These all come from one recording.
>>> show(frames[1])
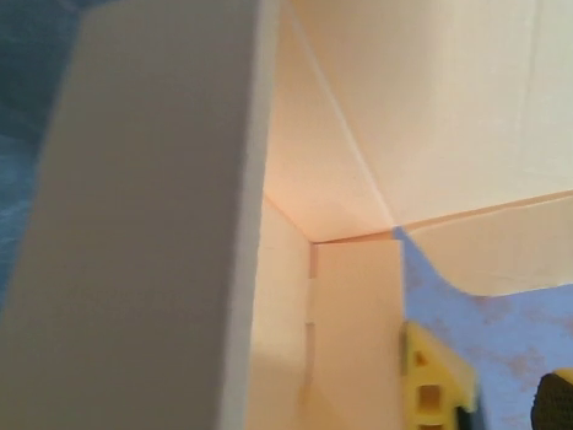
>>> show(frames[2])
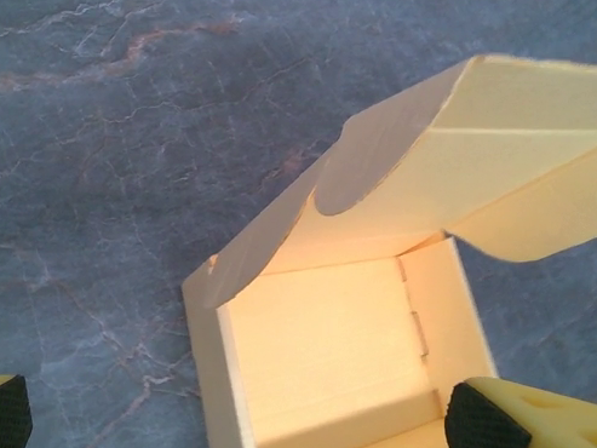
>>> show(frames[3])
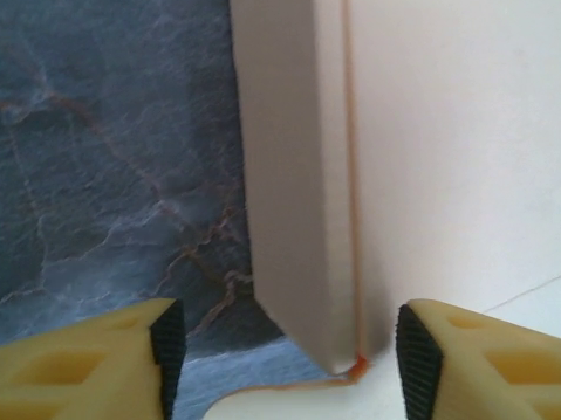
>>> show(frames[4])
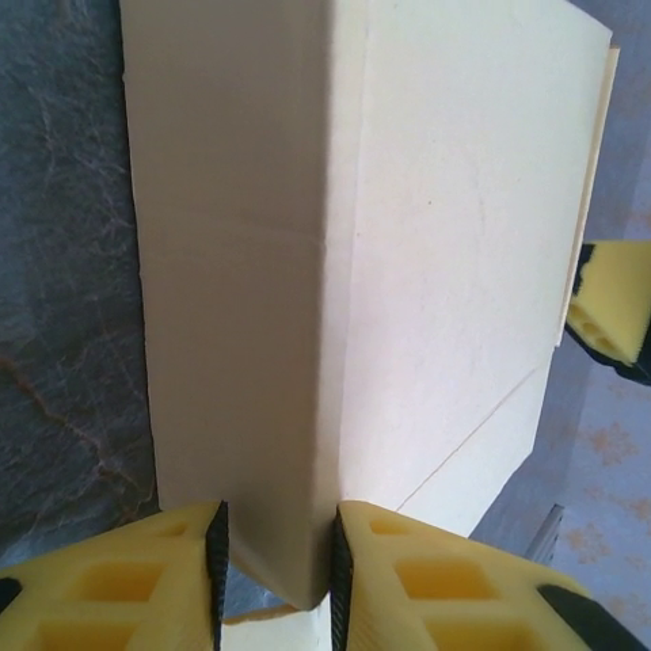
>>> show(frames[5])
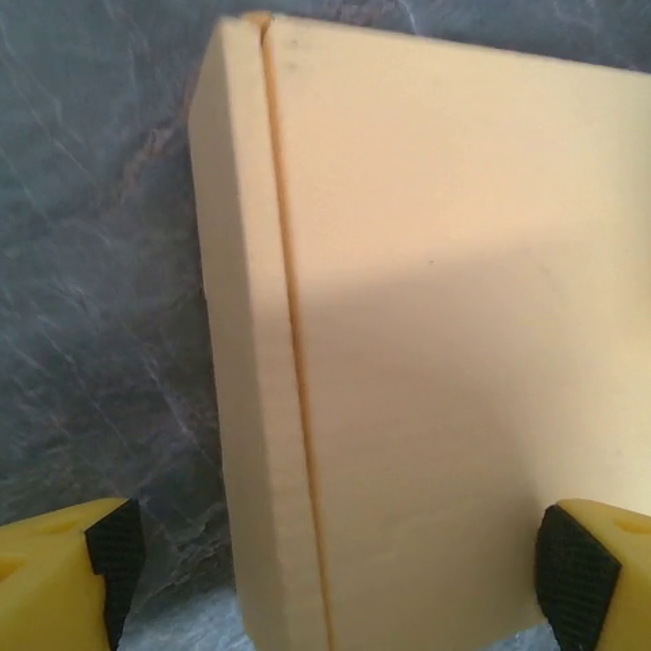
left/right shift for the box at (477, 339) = right: 2.3 centimetres
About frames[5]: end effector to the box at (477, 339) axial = 1.3 centimetres
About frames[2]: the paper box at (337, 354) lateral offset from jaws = right: 5.3 centimetres
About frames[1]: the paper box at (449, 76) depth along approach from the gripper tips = 6.8 centimetres
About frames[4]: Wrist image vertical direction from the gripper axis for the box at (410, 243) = up
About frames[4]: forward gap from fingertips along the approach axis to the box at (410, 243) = 2.3 centimetres
